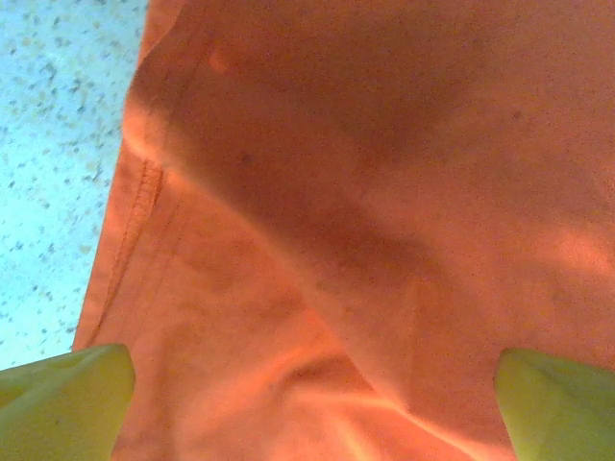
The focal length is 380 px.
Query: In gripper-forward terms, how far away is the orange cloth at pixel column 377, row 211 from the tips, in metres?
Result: 0.072 metres
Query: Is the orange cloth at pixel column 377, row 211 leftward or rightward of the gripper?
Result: right
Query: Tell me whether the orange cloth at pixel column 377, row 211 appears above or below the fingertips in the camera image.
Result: above
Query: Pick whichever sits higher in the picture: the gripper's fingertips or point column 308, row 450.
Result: the gripper's fingertips
